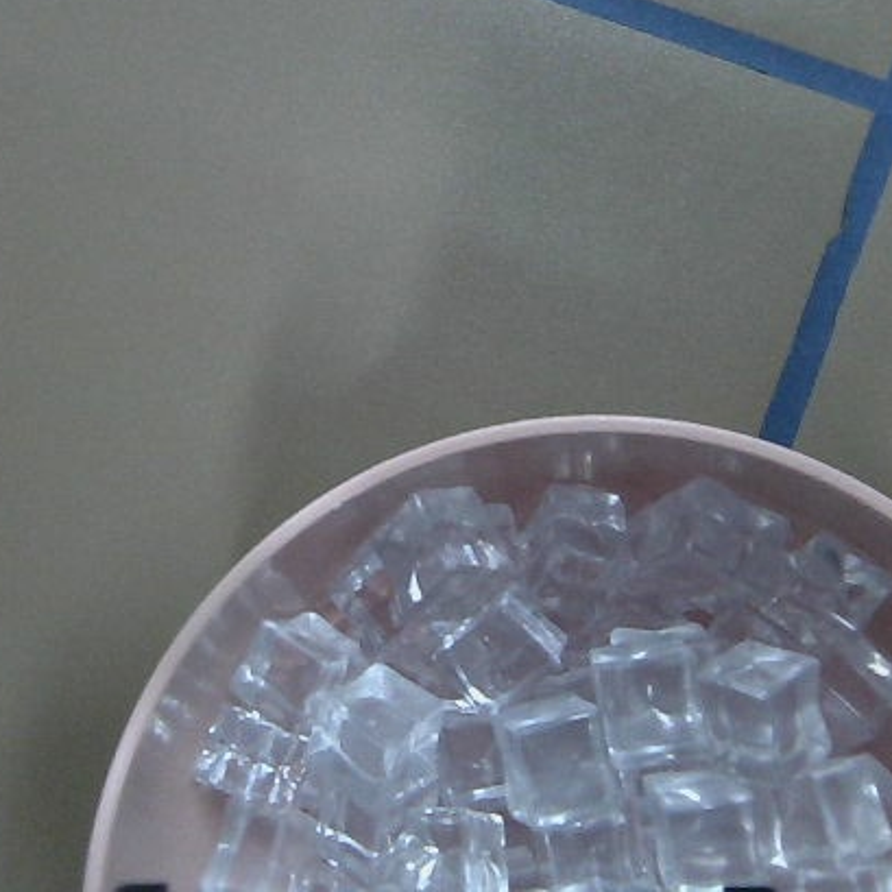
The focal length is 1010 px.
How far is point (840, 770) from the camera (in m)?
0.221
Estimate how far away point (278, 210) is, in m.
0.306
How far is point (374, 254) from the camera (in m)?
0.303
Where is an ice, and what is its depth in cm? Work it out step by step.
Position in the image: (561, 784)
Edge pixels: (546, 698), (568, 824)
Size in pixels = √((568 − 546)² + (824 − 698)²) = 128 px
Real size ≈ 2.8 cm
Depth = focal length × real size ÷ size in pixels = 1010 × 2.8 ÷ 128 = 22.1 cm
